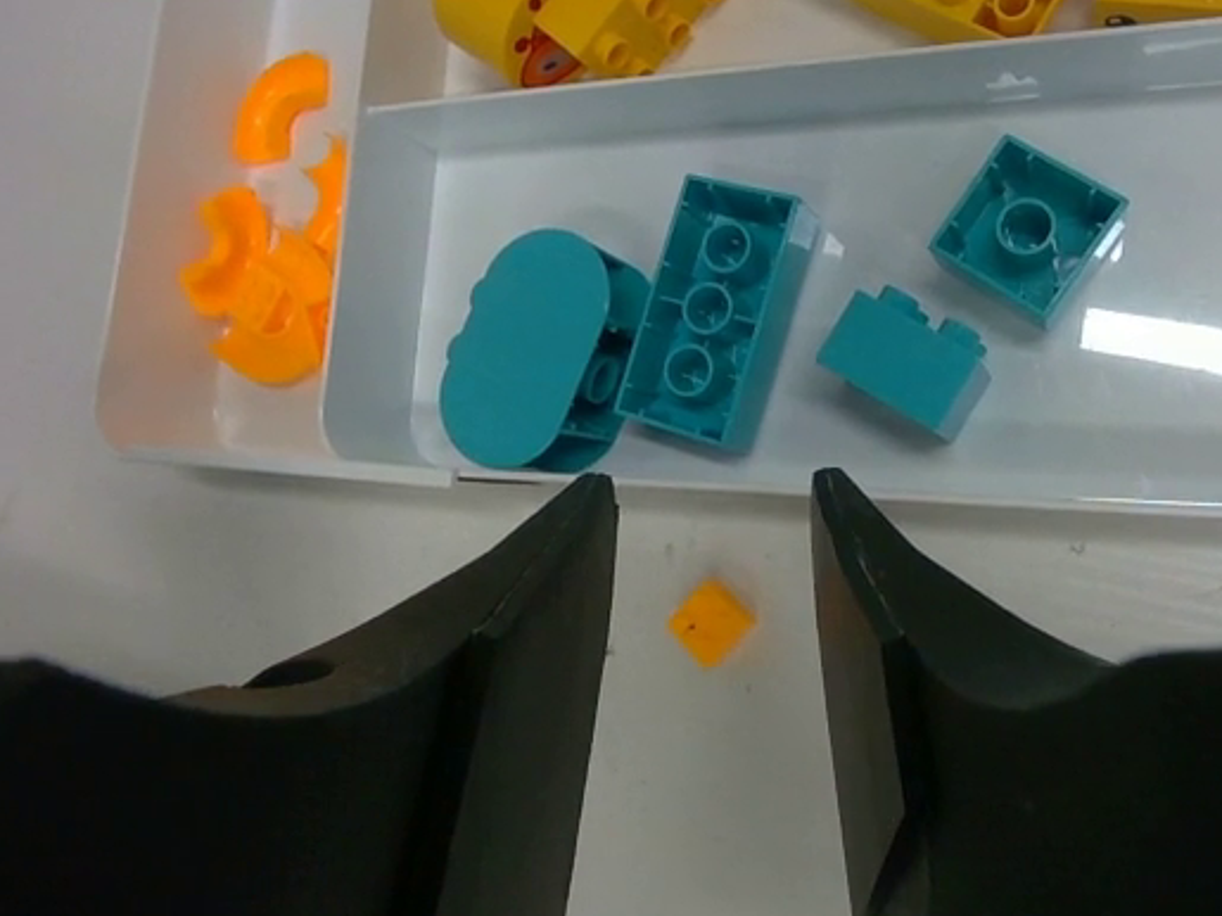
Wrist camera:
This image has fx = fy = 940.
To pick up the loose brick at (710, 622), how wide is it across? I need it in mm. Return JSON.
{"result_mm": 19}
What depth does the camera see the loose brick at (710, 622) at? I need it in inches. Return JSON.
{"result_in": 9.4}
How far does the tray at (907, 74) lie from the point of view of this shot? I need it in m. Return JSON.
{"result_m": 0.224}
